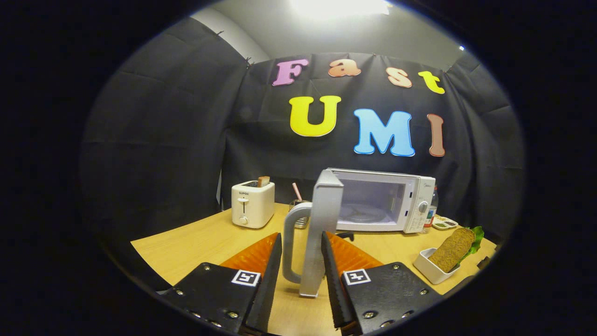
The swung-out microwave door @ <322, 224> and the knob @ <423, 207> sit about 45.8 cm from each other.
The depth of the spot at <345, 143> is 77.7 cm.
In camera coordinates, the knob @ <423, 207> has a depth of 38.2 cm.
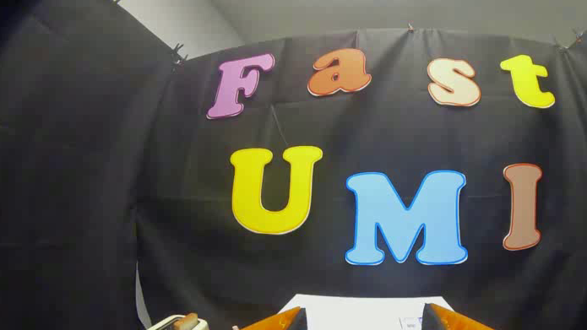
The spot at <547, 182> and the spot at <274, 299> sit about 95.1 cm from each other.
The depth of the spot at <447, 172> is 68.7 cm.
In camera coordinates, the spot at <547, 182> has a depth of 57.1 cm.
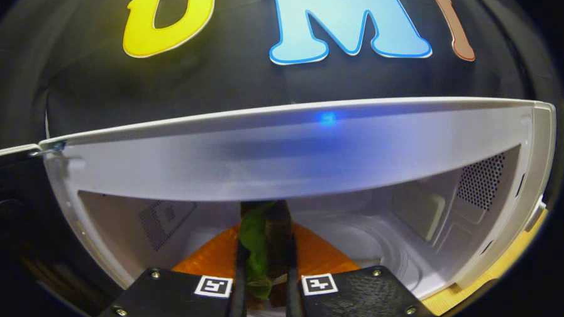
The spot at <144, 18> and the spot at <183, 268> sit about 59.2 cm from each other.
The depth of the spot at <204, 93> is 35.8 cm.
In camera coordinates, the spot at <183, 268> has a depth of 8.0 cm.
